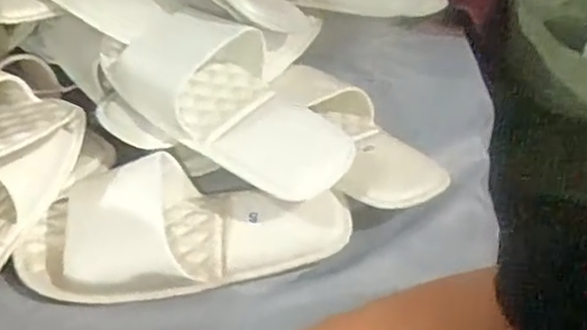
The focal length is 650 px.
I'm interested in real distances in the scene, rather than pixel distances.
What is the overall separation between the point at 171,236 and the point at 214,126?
0.284 feet

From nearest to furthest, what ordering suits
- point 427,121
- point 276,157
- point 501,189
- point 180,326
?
point 180,326 < point 276,157 < point 427,121 < point 501,189

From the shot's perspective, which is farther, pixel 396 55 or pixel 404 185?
pixel 396 55

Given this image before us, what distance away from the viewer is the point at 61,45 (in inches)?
22.23

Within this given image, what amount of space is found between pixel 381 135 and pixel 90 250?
245mm

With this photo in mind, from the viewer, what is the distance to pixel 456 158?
1.751 feet

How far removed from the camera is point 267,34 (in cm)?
50.8

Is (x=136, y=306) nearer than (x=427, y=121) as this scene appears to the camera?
Yes

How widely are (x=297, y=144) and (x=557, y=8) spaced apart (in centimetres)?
46.6

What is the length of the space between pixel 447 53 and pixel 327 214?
270 mm

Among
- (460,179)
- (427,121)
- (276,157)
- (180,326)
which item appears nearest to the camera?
(180,326)

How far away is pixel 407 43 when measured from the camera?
62.7 cm

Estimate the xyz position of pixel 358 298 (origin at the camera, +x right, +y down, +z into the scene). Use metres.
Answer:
(0.043, 0.088, 0.430)

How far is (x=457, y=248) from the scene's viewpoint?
46.1cm

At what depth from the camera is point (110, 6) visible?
1.723 feet

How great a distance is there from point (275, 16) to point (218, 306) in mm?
233

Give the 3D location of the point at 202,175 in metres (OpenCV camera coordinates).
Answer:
(-0.072, 0.008, 0.514)

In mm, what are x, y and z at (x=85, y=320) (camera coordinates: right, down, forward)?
(-136, 102, 426)

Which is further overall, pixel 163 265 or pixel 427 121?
pixel 427 121

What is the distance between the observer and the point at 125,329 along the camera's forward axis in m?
0.41

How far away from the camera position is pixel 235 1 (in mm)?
503

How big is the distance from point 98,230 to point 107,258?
19mm

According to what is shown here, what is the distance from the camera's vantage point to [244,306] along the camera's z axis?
42.8 cm
